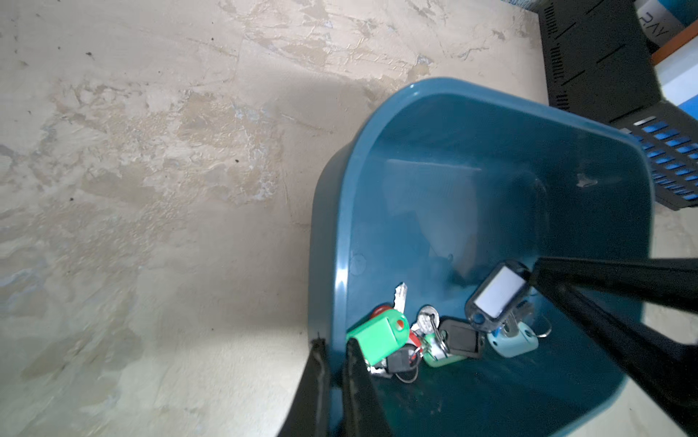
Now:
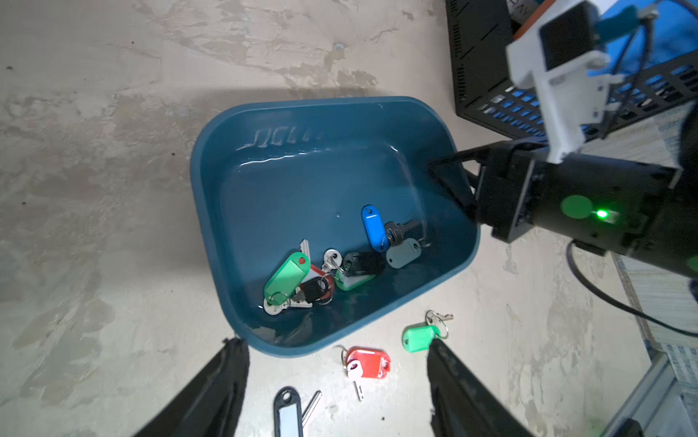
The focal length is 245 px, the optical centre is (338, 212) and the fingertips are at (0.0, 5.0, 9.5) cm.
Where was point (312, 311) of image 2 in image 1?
[390, 385]
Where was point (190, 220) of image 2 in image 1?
[246, 241]
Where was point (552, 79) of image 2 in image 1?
out of view
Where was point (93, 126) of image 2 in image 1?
[158, 122]
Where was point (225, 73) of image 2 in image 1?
[301, 79]
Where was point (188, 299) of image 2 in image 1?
[230, 343]
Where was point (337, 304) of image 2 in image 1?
[421, 384]
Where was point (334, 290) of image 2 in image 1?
[420, 363]
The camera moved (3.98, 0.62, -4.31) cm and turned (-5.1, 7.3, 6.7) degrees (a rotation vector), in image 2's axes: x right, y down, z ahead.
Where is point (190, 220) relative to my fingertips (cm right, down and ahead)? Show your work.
In image 1: (246, 241)
Lens distortion: small
Without the rotation = (246, 241) rotated by (5.1, -7.3, -6.7) degrees = (212, 233)
Shift in x = 212 - 190 = 22 px
Pixels from centre = 212 - 338 = -126 px
Depth = (focal length · move right - pixels from centre · move ahead) / shift = (245 · 3.98 - (-126) · (-4.31)) / 22 = (975.1 - 543.06) / 22 = 432.04 / 22 = 19.6 cm
Right of the camera = (x - centre x) · depth / focal length = (190 - 338) · 19.6 / 245 = -11.8 cm
Down from the camera = (y - centre y) · depth / focal length = (220 - 212) · 19.6 / 245 = 0.6 cm
From the fingertips = (right, down, depth) - fingertips = (-11.8, 0.6, 19.6) - (0.0, 5.0, 9.5) = (-11.8, -4.4, 10.1) cm
Between the fingers? no
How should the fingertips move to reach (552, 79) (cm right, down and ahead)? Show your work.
In image 1: out of view, so can't triangulate
Estimated depth ≈ 16.4 cm
Right of the camera ≈ 14.4 cm
Down from the camera ≈ -8.3 cm
From the fingertips = (right, down, depth) - fingertips = (14.4, -8.3, 16.4) - (0.0, 5.0, 9.5) = (14.4, -13.3, 6.9) cm
Between the fingers? no
